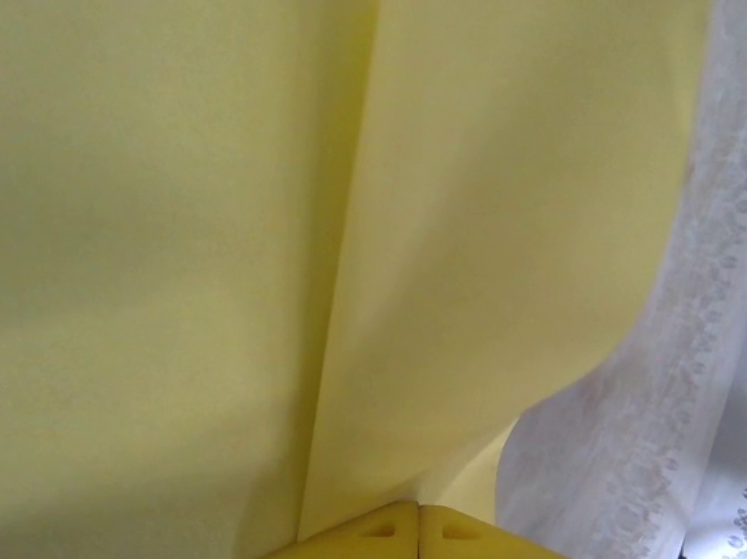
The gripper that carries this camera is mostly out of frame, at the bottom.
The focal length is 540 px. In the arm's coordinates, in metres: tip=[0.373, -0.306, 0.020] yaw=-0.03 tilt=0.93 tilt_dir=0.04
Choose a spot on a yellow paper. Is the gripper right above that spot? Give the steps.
Yellow paper: pixel (161, 248)
Going straight down, the gripper lands at: (397, 521)
Error right in the image ≈ -0.034 m
Error up in the image ≈ 0.056 m
Image right, in the arm's axes = (cos(yaw), sin(yaw)) = (cos(-0.03), sin(-0.03)) = (1.000, -0.030)
Image up, in the arm's axes = (-sin(yaw), cos(yaw)) = (0.030, 1.000)
Move = error right × image right + error up × image up = -0.034 × (1.000, -0.030) + 0.056 × (0.030, 1.000) = (-0.032, 0.057) m
Goal = tip + move = (0.373, -0.306) + (-0.032, 0.057) = (0.341, -0.249) m
Distance to move = √((-0.032)² + 0.057²) = 0.065 m
Lined up (within 0.02 m)? 0.065 ≥ 0.02, so no
